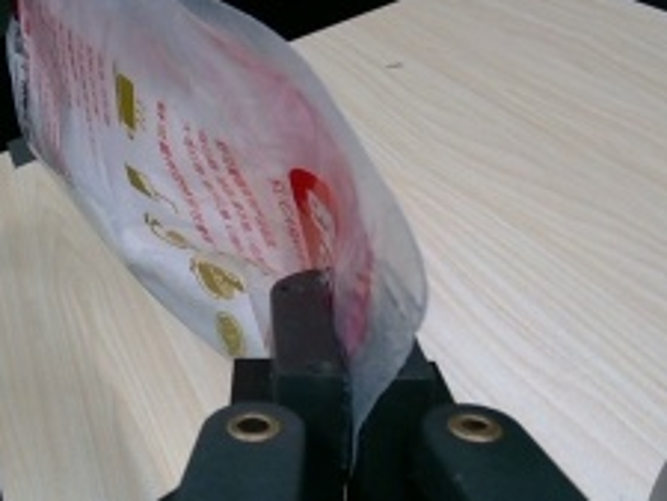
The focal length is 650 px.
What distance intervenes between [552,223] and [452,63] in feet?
0.690

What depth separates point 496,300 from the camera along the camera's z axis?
1.176ft

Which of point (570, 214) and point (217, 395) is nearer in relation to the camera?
point (217, 395)

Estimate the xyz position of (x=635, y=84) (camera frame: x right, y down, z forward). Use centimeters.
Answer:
(21.9, -12.1, 49.9)

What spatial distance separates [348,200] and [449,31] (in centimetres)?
54.6

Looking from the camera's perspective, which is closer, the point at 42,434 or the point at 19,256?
the point at 42,434

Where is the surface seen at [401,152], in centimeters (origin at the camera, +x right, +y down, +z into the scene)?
(4.7, -6.9, 47.0)

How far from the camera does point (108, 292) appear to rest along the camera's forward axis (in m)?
0.394

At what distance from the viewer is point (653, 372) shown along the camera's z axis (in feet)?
1.037

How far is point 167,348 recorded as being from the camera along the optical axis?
35.6 centimetres

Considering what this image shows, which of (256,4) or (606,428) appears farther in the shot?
(256,4)

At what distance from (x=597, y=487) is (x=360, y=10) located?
1424mm

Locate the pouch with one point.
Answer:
[208,152]

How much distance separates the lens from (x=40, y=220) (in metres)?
0.457

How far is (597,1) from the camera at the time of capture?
607 mm

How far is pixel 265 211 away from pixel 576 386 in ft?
0.763

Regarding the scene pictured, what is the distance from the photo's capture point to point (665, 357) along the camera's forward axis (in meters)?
0.322

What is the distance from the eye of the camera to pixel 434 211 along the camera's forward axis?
0.417 meters
